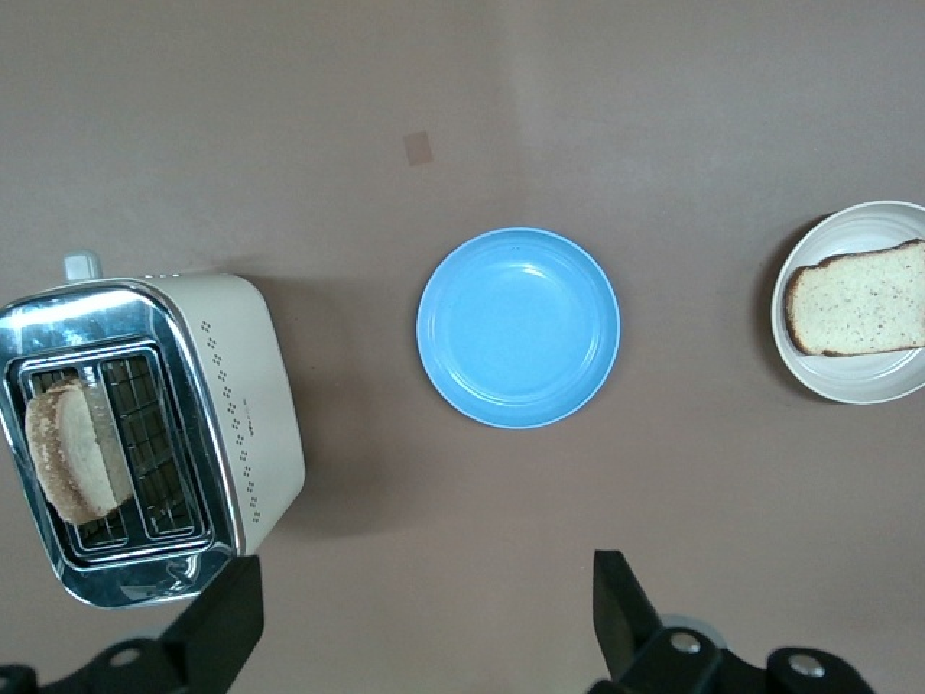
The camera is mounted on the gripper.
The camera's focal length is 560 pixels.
If this photo were flipped top to bottom, which half would the toaster appear in, right or left?
left
Would you need to subtract from the toaster's x-coordinate to reach the centre's x?
no
